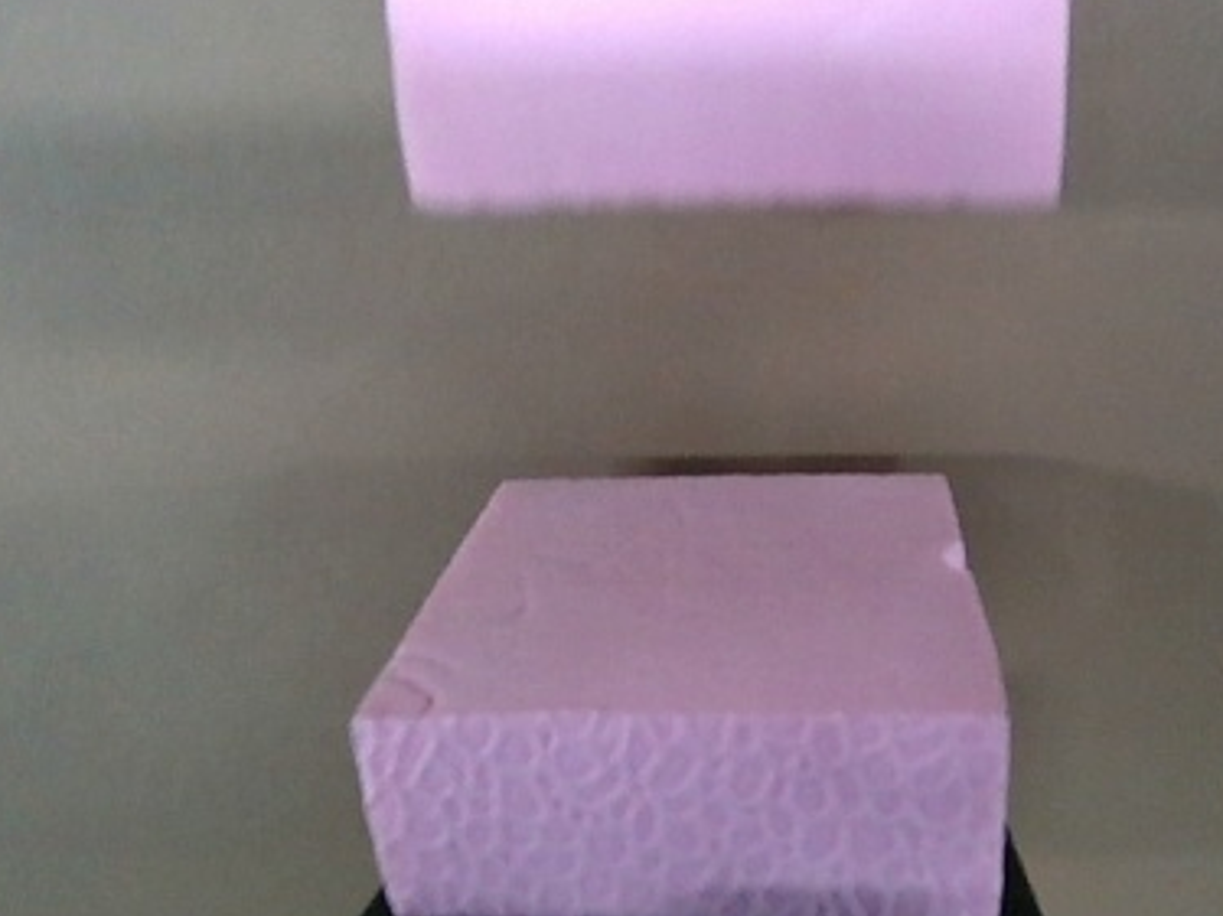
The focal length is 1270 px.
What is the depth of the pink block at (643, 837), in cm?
11.7
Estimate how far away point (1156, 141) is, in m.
0.163
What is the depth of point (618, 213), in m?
0.172
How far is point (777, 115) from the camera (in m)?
0.162
